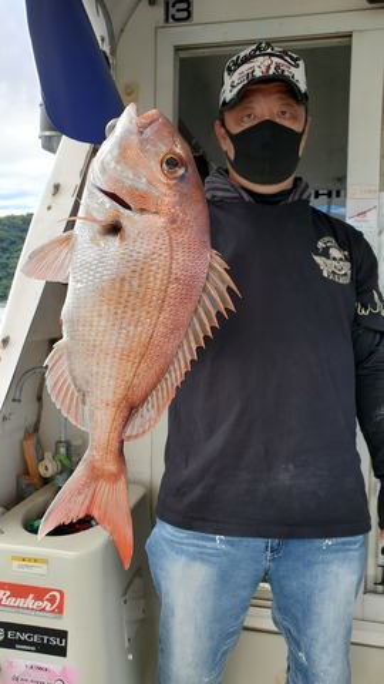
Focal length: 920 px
the black face mask at x=265, y=153 physical width ... 0.5 ft.
